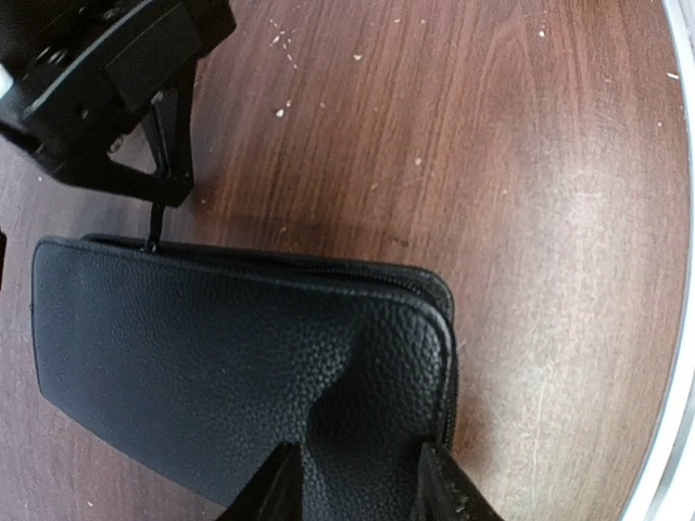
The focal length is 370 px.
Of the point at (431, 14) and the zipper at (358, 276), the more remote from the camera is the point at (431, 14).
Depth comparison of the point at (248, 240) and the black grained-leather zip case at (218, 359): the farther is the point at (248, 240).
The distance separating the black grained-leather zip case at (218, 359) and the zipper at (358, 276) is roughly 54 millimetres.
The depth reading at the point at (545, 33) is 127 millimetres.
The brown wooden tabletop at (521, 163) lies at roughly 127 millimetres from the camera.
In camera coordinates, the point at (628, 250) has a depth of 113 millimetres.
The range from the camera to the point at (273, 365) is 108 millimetres.
